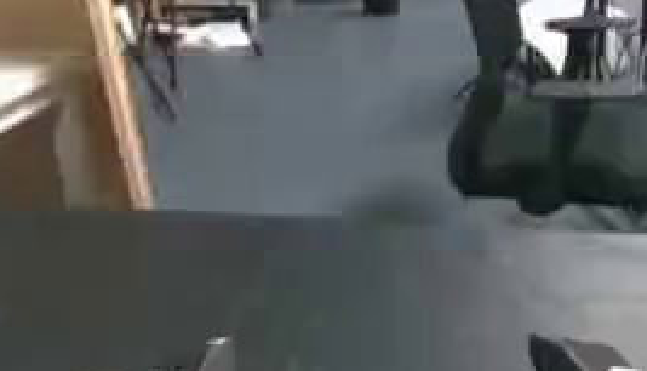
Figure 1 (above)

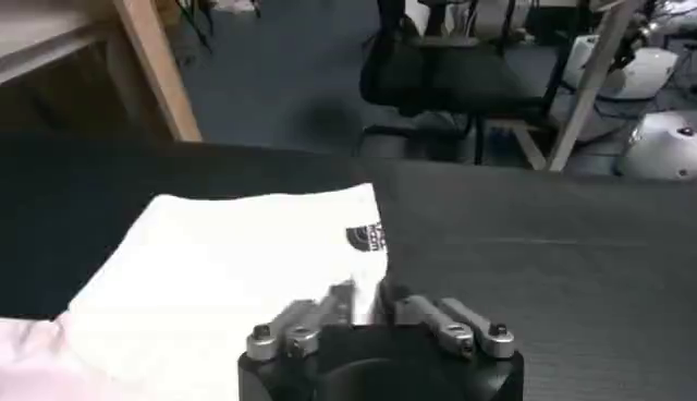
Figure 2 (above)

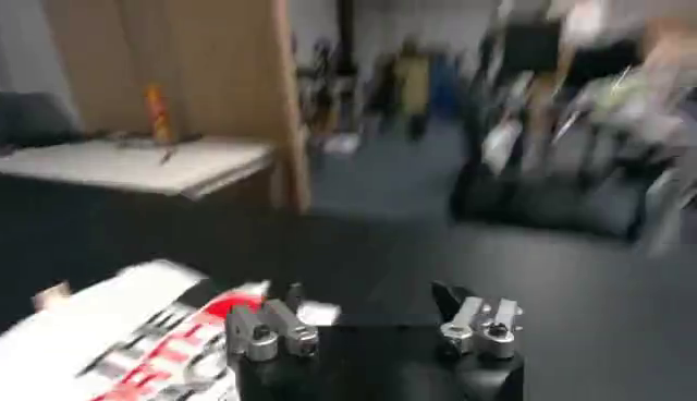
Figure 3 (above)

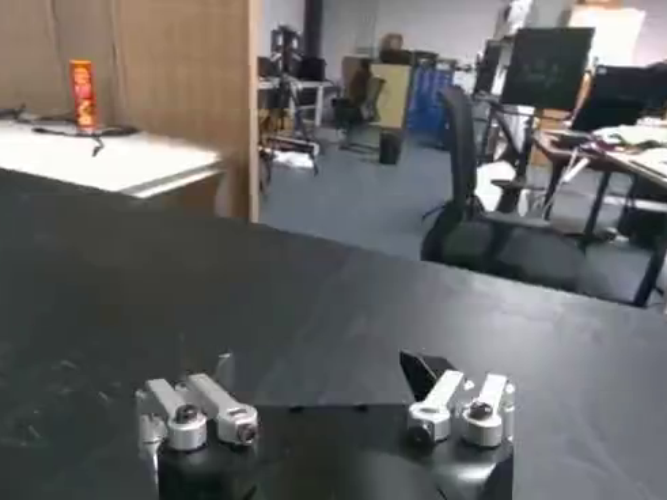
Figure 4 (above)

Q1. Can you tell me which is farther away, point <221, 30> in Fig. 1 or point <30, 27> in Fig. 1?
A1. point <221, 30> in Fig. 1

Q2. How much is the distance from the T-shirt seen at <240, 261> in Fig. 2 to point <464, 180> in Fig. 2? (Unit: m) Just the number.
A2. 0.20

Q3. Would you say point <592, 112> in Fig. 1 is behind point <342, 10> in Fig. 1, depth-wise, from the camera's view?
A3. No

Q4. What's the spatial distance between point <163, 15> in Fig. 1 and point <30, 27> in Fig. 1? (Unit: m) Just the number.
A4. 3.52

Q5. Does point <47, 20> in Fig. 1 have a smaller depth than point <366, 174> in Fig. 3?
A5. Yes

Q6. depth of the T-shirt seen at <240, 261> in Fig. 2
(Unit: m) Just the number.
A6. 0.25

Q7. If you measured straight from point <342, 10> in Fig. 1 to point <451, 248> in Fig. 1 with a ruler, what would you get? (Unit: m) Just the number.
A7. 5.06

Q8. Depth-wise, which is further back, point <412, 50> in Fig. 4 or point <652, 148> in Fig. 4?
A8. point <412, 50> in Fig. 4

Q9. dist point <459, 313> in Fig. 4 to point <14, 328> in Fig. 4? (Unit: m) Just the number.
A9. 0.47

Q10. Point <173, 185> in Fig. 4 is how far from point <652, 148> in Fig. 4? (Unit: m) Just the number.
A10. 1.85

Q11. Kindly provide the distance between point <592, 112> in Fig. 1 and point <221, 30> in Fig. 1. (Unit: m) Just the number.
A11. 3.61

